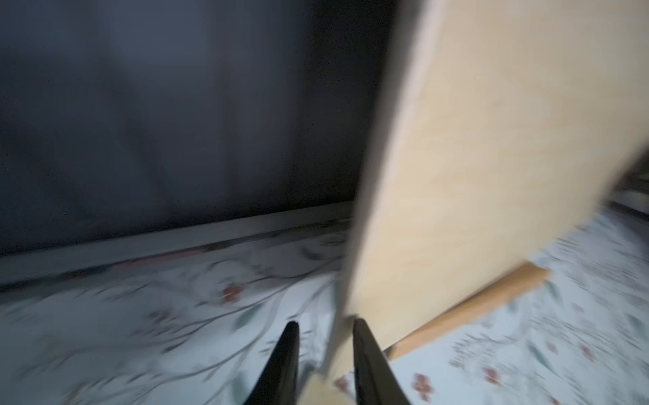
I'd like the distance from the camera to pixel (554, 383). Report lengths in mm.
218 millimeters or so.

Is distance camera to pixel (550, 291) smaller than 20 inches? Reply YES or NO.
YES

